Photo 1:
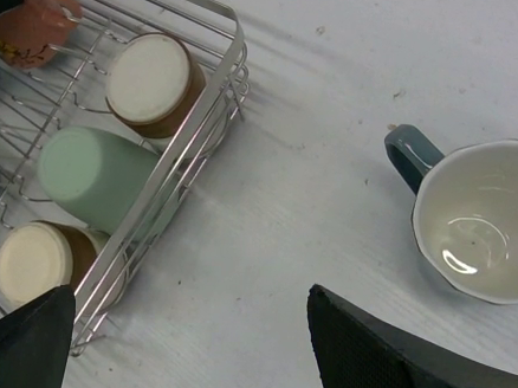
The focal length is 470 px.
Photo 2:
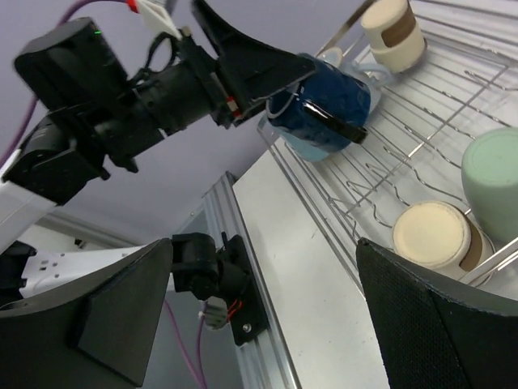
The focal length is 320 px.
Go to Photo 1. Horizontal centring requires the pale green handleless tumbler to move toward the right.
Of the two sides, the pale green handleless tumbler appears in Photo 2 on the right.
